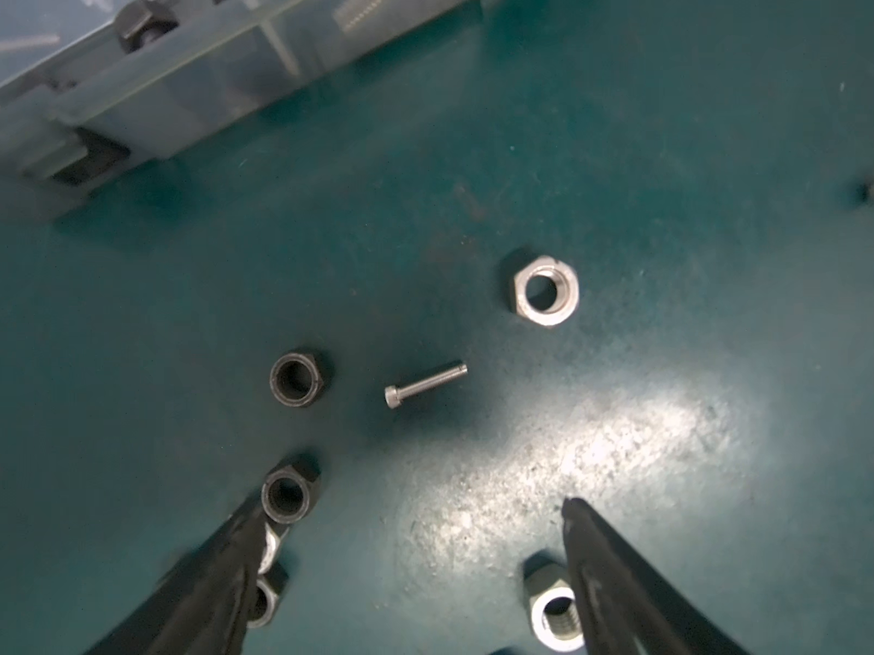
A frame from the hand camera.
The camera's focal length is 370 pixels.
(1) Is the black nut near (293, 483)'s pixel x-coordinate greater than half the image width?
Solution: no
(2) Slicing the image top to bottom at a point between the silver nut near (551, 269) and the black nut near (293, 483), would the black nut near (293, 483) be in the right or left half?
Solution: left
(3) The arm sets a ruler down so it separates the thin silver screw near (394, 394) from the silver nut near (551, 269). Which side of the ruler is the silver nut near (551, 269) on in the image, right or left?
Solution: right
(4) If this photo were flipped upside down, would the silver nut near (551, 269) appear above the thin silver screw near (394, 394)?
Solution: no
